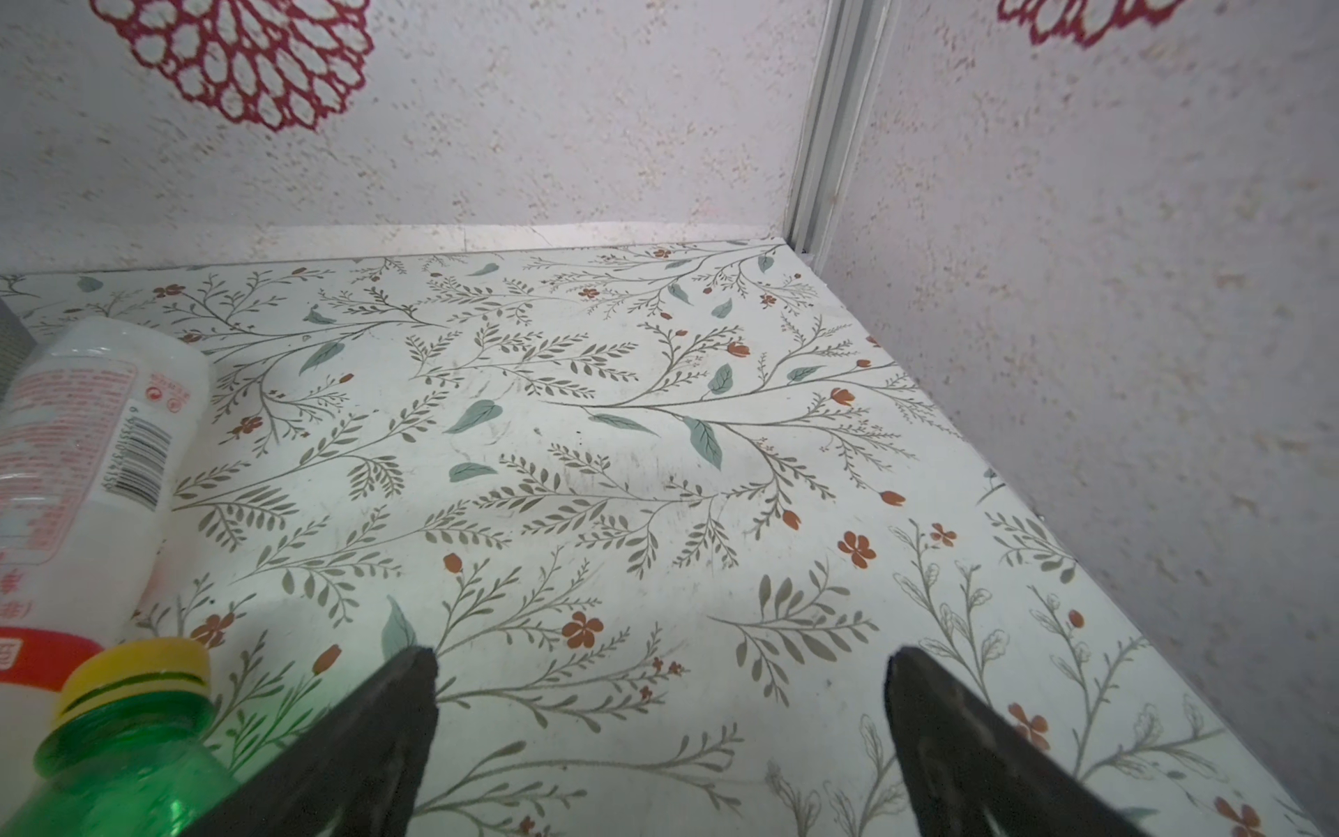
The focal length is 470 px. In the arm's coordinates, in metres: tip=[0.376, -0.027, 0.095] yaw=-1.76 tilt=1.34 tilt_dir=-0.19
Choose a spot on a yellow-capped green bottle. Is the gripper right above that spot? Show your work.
Yellow-capped green bottle: at (123, 740)
Spot straight below the gripper: (653, 795)
Offset right in the picture ≈ -0.141 m
Offset up in the picture ≈ 0.004 m
Picture right, in the arm's axes = (cos(yaw), sin(yaw)) = (cos(-1.76), sin(-1.76)) = (-0.188, -0.982)
Picture up, in the arm's axes = (-sin(yaw), cos(yaw)) = (0.982, -0.188)
Move = offset right × picture right + offset up × picture up = -0.141 × (-0.188, -0.982) + 0.004 × (0.982, -0.188) = (0.030, 0.138) m
Target = tip + move = (0.376, -0.027) + (0.030, 0.138) = (0.406, 0.111) m
Length of the move = √(0.030² + 0.138²) = 0.141 m
Lined up (within 0.02 m)? 0.141 ≥ 0.02, so no
